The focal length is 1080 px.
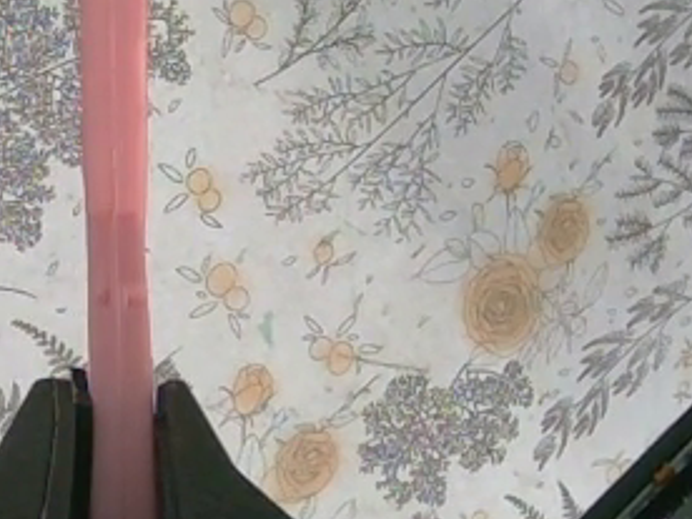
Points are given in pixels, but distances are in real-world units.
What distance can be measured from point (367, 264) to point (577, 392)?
12.5 cm

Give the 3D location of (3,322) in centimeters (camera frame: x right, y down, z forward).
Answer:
(-11.5, 2.1, 35.0)

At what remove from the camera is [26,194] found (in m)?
0.35

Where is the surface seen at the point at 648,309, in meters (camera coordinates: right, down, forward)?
(0.129, 0.022, 0.506)

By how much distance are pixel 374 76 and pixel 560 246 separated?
0.12 metres

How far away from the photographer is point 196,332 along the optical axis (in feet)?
1.28

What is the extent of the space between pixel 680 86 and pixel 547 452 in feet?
0.55

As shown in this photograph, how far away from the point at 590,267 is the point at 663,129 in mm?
69

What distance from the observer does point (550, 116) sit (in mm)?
463

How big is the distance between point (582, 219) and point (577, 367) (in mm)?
64

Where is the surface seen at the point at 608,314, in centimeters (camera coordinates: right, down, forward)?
(10.9, 2.4, 49.4)

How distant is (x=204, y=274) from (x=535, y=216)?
15.0 cm

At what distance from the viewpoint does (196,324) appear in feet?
1.28

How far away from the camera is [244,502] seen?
97 millimetres

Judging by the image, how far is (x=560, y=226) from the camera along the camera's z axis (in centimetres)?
47.3

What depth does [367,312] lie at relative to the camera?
1.403 feet

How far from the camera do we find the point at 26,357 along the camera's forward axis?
0.36 metres

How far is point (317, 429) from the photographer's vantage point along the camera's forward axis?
1.386ft
